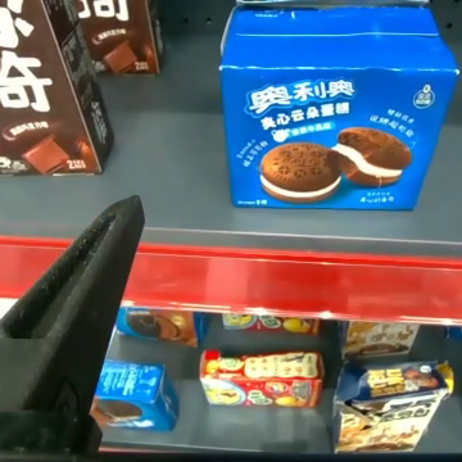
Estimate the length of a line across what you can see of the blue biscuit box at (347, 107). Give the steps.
Actual span ≈ 10.9 cm
Endpoints: (223, 107), (445, 107)
Span in the image = 445 - 223 = 222 px
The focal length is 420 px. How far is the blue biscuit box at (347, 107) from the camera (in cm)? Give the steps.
Distance = focal length * actual span / span in the image = 420 * 10.9 / 222 = 20.6 cm
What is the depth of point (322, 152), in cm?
22.7
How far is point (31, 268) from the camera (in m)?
0.245
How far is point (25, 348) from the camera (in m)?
0.075
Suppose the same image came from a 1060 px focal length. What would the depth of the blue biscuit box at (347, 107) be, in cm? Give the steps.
Distance = focal length * actual span / span in the image = 1060 * 10.9 / 222 = 52.0 cm
